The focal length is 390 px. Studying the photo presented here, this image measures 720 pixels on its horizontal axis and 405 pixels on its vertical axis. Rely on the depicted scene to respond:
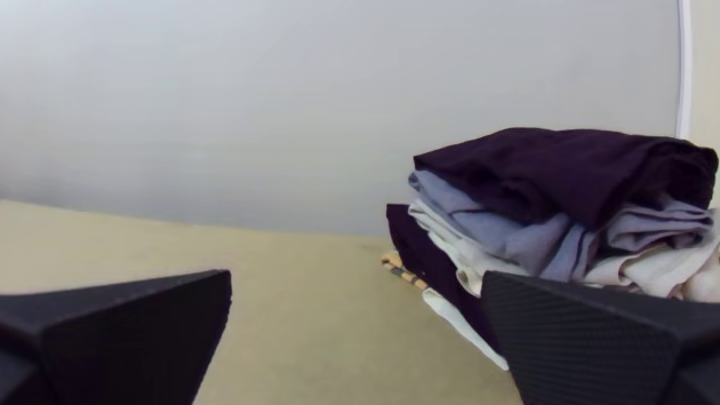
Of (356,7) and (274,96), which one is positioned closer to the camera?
(356,7)

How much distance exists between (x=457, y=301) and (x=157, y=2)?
69.4 cm

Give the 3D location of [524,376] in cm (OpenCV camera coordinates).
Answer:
(3.9, 4.3, 8.2)

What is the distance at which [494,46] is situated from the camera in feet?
1.855

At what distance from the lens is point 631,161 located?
8.45 inches

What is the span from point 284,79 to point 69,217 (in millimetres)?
484

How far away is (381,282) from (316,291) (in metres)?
0.075

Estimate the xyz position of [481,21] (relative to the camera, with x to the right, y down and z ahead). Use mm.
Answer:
(194, -286, 555)

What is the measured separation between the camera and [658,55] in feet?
1.732

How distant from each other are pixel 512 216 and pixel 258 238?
37.5 cm

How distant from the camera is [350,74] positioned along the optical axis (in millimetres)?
603

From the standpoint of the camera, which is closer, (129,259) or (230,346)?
(230,346)

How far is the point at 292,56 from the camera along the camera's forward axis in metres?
0.602

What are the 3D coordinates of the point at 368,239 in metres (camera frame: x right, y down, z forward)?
(0.012, 0.053, 0.561)

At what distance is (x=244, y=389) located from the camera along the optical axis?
0.259 metres

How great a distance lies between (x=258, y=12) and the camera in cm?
58.3

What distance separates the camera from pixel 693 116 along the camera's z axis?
1.740ft

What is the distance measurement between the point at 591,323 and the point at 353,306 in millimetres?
339

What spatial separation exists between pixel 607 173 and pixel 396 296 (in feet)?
0.824

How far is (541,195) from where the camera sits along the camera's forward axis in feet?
0.840

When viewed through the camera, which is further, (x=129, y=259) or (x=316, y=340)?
(x=129, y=259)

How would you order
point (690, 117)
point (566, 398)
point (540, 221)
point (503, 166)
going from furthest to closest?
point (690, 117)
point (503, 166)
point (540, 221)
point (566, 398)

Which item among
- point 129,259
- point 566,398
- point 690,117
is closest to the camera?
point 566,398
